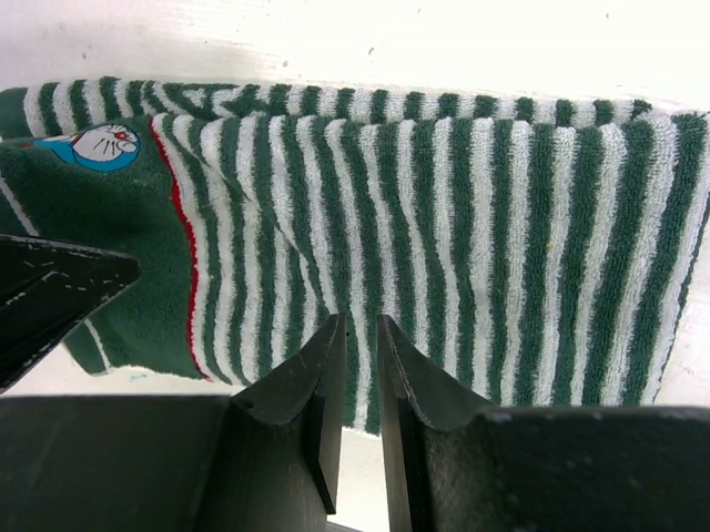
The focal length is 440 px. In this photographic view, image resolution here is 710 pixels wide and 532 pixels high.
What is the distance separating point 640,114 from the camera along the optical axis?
182 millimetres

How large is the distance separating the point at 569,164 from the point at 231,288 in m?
0.173

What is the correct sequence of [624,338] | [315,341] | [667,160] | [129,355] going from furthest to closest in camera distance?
[129,355], [624,338], [667,160], [315,341]

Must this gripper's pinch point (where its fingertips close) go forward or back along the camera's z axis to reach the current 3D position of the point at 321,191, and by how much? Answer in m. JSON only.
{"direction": "forward", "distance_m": 0.055}

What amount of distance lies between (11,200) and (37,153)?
25 millimetres

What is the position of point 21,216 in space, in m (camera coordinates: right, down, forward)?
(-0.163, -0.027, 0.205)

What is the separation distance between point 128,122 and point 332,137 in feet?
0.359

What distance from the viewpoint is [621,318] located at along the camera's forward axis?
18.3cm

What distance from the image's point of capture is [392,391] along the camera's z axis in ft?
0.280

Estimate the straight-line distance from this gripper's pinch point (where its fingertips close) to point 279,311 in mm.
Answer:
95

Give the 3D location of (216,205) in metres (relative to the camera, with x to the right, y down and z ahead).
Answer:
(-0.075, -0.034, 0.222)

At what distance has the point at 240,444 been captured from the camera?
3.9 cm

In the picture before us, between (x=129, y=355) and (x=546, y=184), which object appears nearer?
(x=546, y=184)

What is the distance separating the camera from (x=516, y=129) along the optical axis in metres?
0.167

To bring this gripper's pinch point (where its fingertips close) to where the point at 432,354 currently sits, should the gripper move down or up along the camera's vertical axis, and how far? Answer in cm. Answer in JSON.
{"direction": "down", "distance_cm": 2.3}

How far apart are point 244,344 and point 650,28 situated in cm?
23.9

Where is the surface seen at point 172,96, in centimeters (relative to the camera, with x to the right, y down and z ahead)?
(-9.7, -8.9, 21.9)

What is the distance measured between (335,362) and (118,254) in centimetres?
13.3

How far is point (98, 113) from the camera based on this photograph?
230mm

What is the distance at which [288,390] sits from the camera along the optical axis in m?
0.083

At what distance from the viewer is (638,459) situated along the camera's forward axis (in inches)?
1.22

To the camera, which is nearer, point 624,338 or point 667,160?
point 667,160

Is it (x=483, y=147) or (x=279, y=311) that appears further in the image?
(x=279, y=311)

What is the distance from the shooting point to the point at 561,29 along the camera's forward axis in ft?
0.605

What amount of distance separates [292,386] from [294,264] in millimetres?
144

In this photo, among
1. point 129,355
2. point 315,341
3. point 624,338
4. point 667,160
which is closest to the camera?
point 315,341

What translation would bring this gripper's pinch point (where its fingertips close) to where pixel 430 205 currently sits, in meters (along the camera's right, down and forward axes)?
(0.031, -0.047, 0.041)
